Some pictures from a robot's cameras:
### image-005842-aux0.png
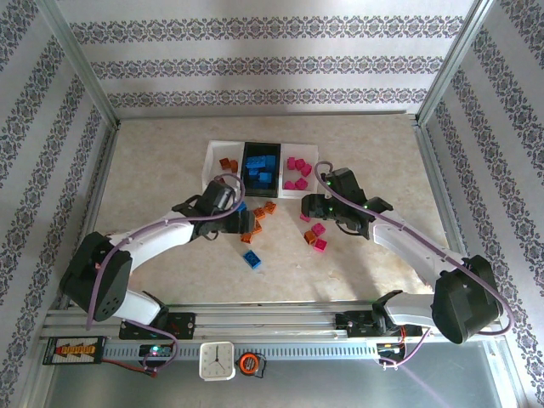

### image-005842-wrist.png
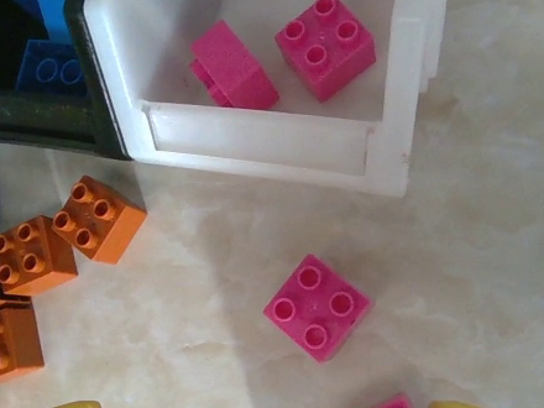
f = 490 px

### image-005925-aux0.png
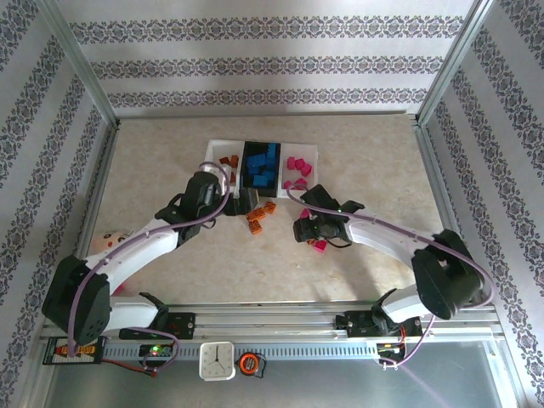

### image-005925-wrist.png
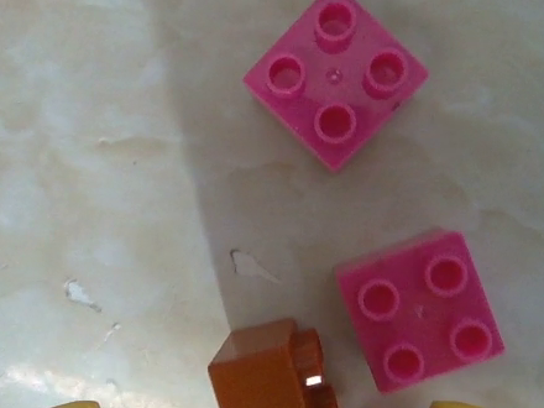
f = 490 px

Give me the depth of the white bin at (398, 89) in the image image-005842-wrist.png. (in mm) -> 159
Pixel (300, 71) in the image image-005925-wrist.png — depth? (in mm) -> 115
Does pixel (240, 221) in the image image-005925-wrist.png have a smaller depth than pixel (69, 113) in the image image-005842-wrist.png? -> yes
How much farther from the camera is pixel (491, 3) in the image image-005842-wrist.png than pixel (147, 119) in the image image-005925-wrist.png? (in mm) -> 79
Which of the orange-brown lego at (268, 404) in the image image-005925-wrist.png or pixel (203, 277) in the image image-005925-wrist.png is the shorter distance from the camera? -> orange-brown lego at (268, 404) in the image image-005925-wrist.png
